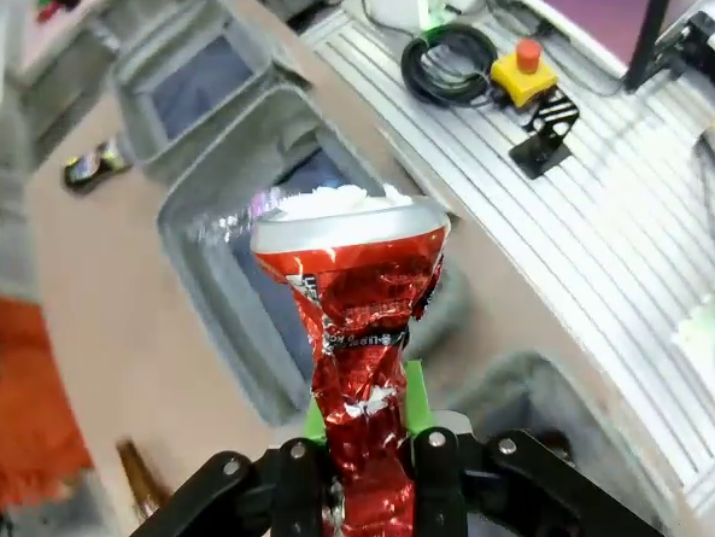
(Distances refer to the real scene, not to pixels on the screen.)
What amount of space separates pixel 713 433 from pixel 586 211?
1.207 ft

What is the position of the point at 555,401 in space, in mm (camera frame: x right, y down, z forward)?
(190, 126, 377)

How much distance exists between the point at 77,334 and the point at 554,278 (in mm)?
689

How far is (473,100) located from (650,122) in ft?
0.969

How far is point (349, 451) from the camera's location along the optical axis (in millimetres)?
104

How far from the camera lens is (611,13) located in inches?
20.43

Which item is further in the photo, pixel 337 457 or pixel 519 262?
pixel 519 262

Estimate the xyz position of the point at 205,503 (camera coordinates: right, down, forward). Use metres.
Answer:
(-0.037, 0.057, 0.091)

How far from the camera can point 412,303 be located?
0.109 meters

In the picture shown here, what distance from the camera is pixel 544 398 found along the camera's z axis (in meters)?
0.381

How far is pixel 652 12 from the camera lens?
1.121ft

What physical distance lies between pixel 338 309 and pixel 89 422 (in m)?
0.595

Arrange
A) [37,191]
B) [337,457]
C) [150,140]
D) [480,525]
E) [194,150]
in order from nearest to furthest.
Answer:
[337,457], [480,525], [194,150], [150,140], [37,191]

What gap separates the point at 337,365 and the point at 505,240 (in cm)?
51.6

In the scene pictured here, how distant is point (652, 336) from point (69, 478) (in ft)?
3.827

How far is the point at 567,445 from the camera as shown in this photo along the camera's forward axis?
0.348 metres

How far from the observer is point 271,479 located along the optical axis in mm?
103

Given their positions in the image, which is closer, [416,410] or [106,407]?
[416,410]

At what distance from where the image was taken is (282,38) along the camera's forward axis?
1.990ft

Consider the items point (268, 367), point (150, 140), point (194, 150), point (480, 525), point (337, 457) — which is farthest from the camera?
point (150, 140)

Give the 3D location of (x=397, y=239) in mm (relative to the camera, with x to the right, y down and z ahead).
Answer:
(9, -7, 99)

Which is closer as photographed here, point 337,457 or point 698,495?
point 337,457

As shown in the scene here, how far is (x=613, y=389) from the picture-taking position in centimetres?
38.1
